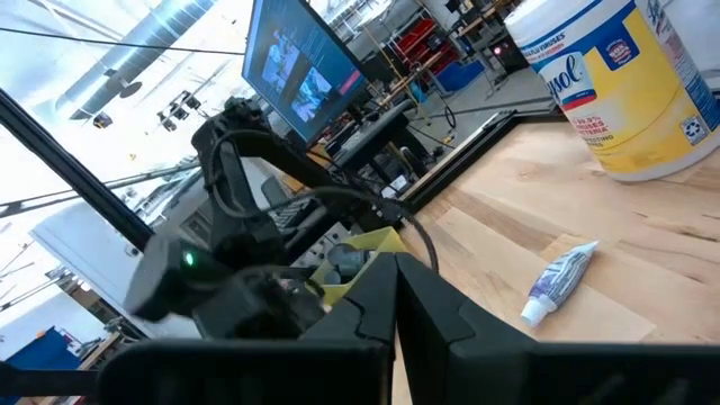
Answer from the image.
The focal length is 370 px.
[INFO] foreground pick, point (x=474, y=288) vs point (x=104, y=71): point (x=474, y=288)
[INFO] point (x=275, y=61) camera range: 4 ft
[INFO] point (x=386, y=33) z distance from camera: 17 ft
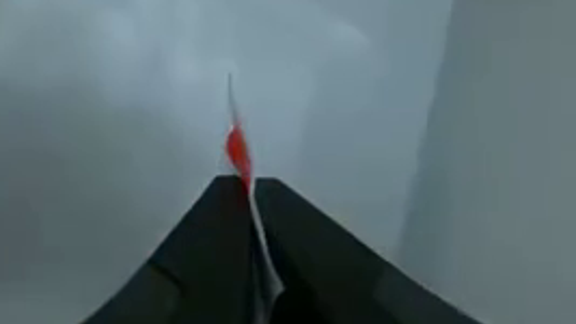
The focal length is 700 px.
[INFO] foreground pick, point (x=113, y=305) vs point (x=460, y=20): point (x=113, y=305)
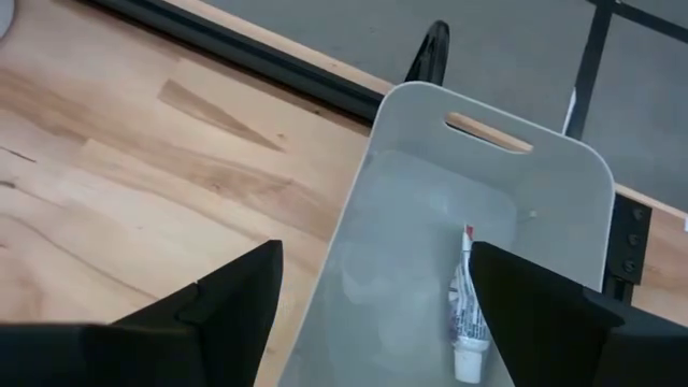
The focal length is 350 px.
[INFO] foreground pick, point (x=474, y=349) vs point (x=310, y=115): point (x=474, y=349)
